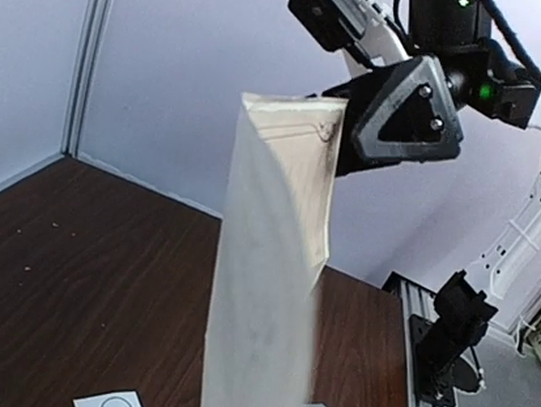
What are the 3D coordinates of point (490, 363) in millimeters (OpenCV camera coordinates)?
(405, 273, 695)

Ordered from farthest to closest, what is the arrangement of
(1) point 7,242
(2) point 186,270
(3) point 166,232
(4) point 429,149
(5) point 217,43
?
(5) point 217,43 > (3) point 166,232 > (2) point 186,270 > (1) point 7,242 > (4) point 429,149

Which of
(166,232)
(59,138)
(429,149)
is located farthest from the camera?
(59,138)

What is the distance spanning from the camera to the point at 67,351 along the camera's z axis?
42.1cm

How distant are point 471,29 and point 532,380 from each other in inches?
27.31

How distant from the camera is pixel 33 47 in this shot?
0.63 m

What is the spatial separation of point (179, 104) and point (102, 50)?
193 mm

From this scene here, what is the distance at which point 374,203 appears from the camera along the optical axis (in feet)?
2.61

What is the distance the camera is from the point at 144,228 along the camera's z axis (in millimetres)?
680

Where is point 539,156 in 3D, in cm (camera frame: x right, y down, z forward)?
(48.7, -9.8, 70.3)

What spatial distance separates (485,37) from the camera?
325 mm

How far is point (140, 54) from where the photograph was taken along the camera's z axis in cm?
77.5

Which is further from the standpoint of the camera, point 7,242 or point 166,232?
point 166,232

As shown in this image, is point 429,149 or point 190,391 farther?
point 190,391

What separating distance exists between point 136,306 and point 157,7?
1.757 feet

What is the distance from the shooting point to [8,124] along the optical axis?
2.089 ft

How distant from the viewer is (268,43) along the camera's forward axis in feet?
2.39

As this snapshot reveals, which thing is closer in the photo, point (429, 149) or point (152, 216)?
point (429, 149)

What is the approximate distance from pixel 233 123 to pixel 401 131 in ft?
1.87

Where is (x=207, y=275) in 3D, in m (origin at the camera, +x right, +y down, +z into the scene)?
(-0.093, 0.105, 0.634)

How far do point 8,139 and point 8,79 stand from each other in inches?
4.30

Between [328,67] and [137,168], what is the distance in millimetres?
423

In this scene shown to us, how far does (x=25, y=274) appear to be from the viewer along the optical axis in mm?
494
